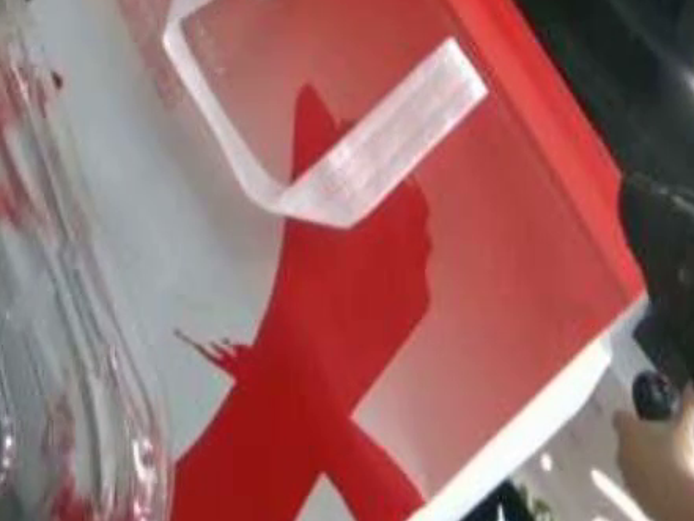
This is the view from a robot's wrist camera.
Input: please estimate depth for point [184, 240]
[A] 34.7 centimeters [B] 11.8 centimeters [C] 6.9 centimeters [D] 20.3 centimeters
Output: [A] 34.7 centimeters
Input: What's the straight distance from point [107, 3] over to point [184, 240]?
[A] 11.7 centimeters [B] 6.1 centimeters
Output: [A] 11.7 centimeters
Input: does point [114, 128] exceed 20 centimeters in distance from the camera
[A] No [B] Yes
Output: [B] Yes
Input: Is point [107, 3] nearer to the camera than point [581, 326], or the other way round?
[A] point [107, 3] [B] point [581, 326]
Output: [B] point [581, 326]
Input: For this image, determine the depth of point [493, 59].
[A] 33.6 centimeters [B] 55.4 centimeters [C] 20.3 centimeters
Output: [A] 33.6 centimeters
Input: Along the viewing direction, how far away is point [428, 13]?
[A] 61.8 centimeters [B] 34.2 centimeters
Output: [B] 34.2 centimeters
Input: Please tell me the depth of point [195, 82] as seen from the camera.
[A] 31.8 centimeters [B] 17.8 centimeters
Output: [A] 31.8 centimeters
